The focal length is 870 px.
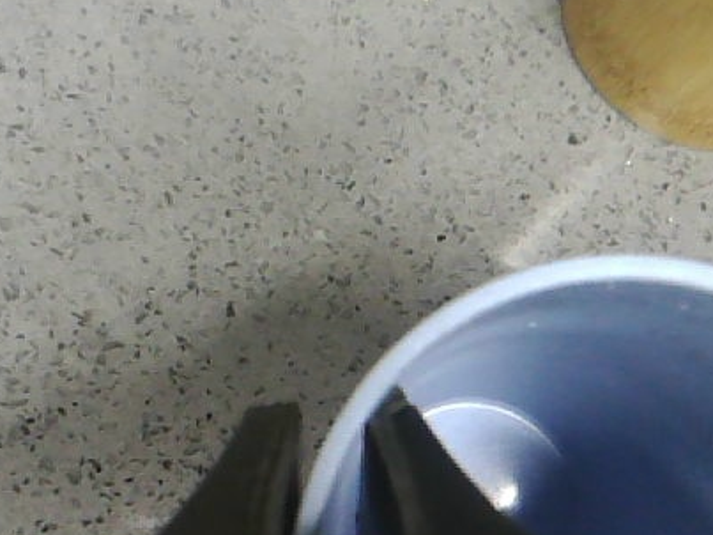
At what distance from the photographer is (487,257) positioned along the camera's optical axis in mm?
216

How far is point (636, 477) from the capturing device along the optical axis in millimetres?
172

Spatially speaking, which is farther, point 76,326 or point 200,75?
point 200,75

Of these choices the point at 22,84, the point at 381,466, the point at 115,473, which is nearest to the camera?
the point at 381,466

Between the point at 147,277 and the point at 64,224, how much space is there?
24 millimetres

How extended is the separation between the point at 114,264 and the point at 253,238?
0.110 feet

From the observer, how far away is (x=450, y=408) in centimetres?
20.1

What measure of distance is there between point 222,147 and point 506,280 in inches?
4.57

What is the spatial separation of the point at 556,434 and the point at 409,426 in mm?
94

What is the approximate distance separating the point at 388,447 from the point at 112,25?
0.16 metres

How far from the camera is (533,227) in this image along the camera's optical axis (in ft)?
0.72

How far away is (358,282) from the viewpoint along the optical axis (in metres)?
0.21

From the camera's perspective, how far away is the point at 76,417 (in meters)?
0.19

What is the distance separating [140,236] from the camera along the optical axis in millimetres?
206

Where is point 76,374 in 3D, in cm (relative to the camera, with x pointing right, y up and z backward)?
(-6.3, -2.4, -19.5)

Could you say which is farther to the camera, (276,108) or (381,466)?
(276,108)

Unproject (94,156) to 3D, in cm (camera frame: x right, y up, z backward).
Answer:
(-6.4, 2.7, -20.9)

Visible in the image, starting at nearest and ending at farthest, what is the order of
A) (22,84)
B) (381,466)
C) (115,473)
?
(381,466)
(115,473)
(22,84)

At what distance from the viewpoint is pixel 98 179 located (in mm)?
208

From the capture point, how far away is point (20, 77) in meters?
0.21

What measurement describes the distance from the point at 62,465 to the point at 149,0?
117 millimetres

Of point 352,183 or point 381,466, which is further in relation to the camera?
point 352,183

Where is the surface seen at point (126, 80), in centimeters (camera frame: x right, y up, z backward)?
(-5.8, 4.7, -21.6)
